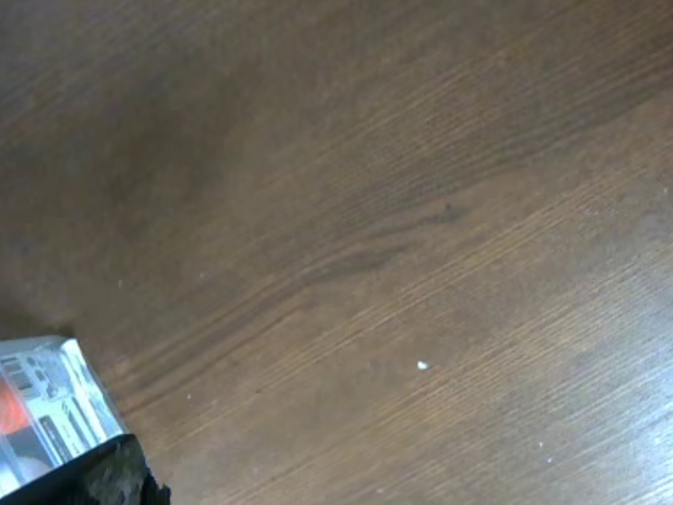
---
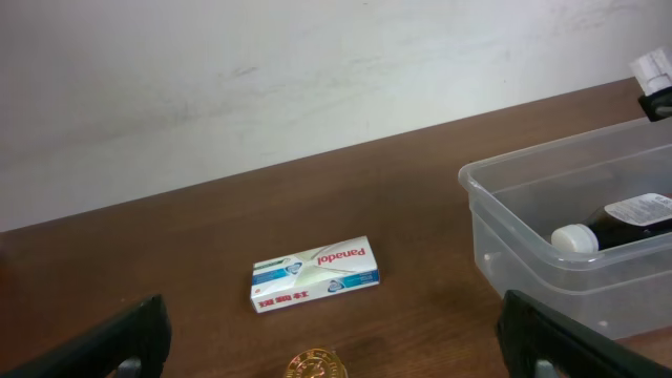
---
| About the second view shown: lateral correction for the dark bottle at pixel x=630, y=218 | right |
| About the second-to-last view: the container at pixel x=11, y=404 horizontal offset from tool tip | left 18 cm |
